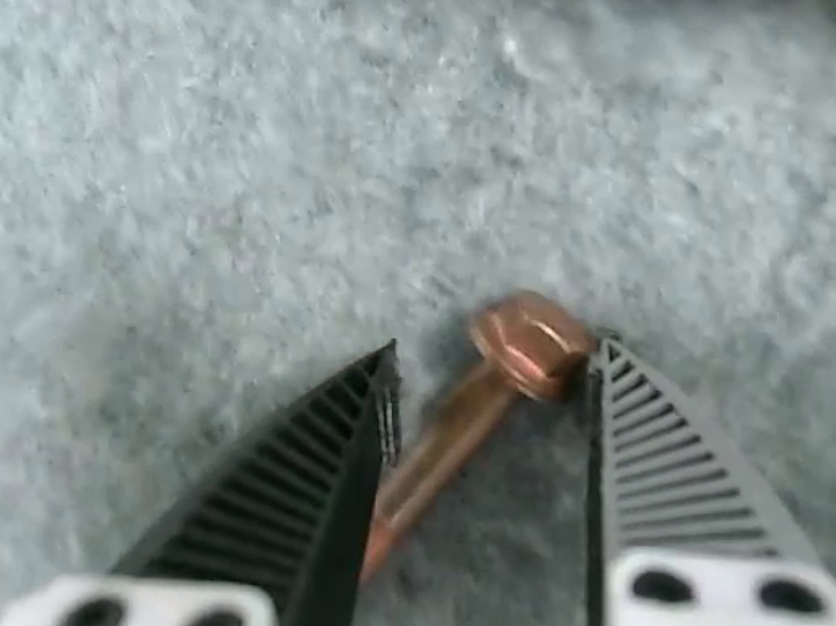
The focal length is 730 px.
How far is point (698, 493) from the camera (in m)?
0.085
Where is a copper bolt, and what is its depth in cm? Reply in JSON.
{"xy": [529, 340], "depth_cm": 10.2}
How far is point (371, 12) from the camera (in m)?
0.116
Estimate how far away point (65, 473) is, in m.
0.140
